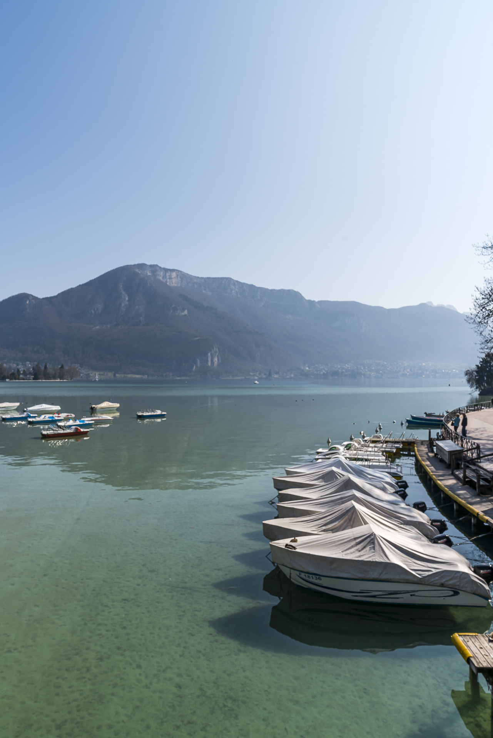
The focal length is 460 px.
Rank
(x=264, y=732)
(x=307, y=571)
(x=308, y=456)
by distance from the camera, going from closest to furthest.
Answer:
(x=264, y=732)
(x=307, y=571)
(x=308, y=456)

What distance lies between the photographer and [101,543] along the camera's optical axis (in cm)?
2223

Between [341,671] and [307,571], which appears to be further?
[307,571]

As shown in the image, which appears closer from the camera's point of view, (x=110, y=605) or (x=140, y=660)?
(x=140, y=660)

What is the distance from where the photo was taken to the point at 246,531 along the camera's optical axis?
79.7 ft

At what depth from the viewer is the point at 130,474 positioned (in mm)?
39719

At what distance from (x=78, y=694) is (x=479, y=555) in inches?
725

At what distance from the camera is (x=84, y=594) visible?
55.2 feet

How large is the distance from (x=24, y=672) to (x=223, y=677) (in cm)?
535

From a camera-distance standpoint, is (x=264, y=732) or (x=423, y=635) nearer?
(x=264, y=732)

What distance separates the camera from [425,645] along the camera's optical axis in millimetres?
13906

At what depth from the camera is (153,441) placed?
60.5 m

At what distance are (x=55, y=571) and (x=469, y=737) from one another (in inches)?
611

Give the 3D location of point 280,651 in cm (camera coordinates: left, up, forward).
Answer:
(-101, -831, 1348)

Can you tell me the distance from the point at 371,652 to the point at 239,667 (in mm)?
3987

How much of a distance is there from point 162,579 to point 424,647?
9.71 meters

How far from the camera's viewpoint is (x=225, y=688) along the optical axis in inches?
466

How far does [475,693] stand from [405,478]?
2883cm

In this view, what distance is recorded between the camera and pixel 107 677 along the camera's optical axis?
12.1m

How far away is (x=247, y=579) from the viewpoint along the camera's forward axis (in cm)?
1834

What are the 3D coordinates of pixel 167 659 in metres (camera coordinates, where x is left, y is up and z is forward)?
(2.24, -8.23, 12.98)

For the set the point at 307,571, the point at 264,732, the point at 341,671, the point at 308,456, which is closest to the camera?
the point at 264,732

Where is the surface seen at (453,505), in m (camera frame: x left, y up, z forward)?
(-13.88, -9.17, 30.77)
